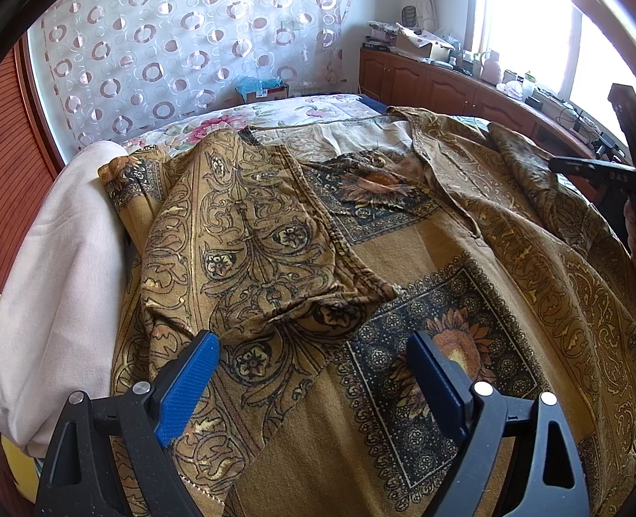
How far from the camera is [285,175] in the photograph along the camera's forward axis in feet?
0.61

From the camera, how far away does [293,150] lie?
22.2cm

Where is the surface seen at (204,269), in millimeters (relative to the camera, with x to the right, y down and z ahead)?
(-56, 5, 121)

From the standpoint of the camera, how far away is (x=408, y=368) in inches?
4.29

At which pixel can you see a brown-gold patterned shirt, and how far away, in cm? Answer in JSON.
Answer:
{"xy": [403, 254], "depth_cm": 15.0}

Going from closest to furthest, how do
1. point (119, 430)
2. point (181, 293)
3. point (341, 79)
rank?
point (119, 430) < point (181, 293) < point (341, 79)

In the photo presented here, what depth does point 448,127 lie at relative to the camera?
10.23 inches

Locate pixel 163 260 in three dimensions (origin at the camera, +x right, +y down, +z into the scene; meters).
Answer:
(-0.074, 0.000, 0.108)

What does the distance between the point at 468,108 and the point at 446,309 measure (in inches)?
58.90

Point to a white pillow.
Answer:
(61, 279)

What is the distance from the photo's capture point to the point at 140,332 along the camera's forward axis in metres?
0.10

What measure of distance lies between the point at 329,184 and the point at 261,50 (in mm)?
1873

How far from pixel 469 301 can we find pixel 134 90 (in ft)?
6.62

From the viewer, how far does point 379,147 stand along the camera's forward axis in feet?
0.74

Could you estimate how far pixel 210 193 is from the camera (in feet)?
0.48

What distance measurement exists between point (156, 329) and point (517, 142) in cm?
38.9

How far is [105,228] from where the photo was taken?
121 millimetres

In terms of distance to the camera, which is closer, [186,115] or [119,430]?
[119,430]

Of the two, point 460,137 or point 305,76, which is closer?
point 460,137
